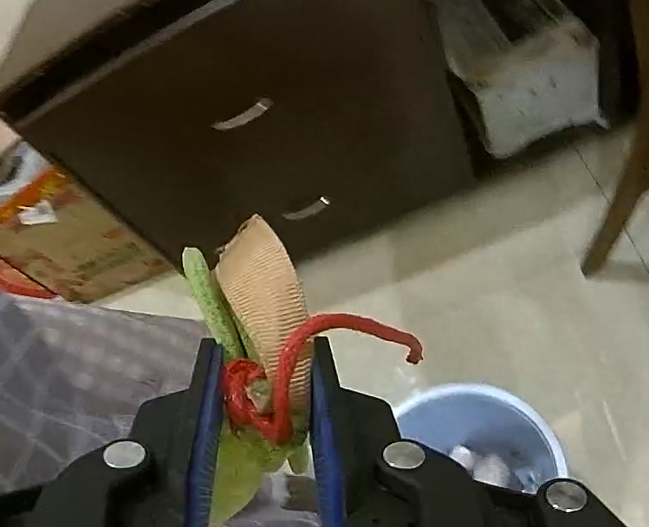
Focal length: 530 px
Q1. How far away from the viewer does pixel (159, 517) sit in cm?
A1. 6.8

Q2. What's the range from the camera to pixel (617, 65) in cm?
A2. 76.1

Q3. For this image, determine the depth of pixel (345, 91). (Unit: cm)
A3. 71.0

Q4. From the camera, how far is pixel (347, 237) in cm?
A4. 100.7

